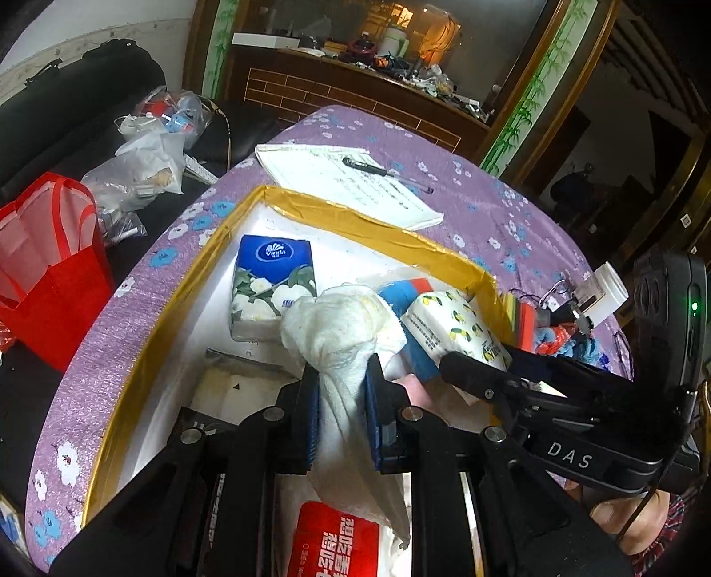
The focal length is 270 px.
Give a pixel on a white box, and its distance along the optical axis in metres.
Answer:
[146,354], 0.101 metres

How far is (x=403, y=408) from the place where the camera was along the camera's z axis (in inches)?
3.19

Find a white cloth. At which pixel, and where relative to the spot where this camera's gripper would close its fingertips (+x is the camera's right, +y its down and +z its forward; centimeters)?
(347, 328), offset (0.3, -1.9, -1.8)

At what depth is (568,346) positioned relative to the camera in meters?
0.237

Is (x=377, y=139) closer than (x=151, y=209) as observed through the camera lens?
Yes

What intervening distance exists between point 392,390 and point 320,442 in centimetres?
3.5

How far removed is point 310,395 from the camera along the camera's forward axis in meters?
0.090

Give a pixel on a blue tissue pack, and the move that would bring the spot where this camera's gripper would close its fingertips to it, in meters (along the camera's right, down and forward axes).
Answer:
(273, 279), offset (-0.041, -0.042, 0.034)

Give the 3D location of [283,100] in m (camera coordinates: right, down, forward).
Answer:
(-0.247, -0.812, 0.949)

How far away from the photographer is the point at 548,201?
11.315ft

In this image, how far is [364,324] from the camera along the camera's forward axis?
114 millimetres

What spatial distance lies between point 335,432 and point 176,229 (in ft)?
0.655

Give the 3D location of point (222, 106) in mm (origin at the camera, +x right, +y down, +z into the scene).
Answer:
(-491, -760, 868)

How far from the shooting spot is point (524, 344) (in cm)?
22.7

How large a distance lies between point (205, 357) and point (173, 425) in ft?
0.151

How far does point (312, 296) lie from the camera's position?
16.9 centimetres

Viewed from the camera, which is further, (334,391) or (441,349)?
(441,349)

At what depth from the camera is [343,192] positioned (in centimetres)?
29.4

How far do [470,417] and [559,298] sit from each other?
1.126ft

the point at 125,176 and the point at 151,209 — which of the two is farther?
the point at 151,209

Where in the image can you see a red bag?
(48, 266)

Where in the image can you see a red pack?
[333,541]
